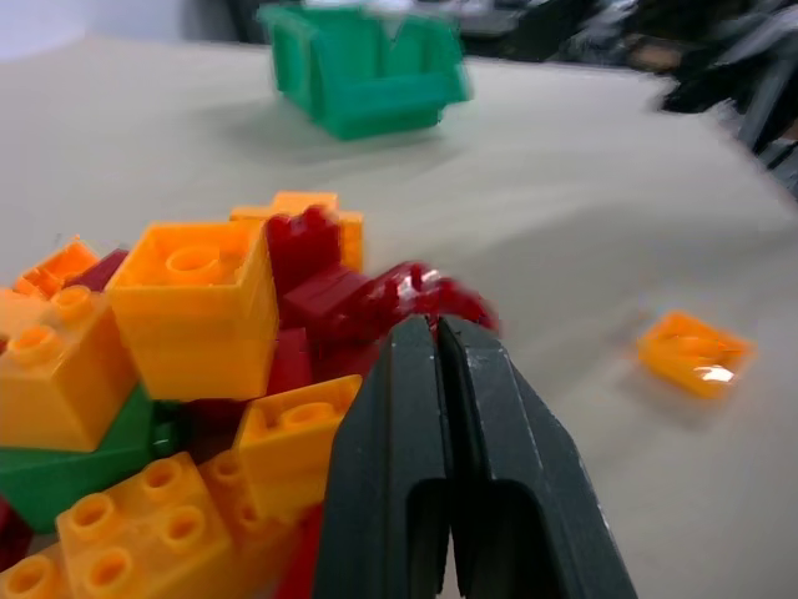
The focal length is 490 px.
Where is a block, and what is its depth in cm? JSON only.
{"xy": [67, 374], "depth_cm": 11.4}
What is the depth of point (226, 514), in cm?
11.8
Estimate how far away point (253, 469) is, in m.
0.11
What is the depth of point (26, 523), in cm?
12.6
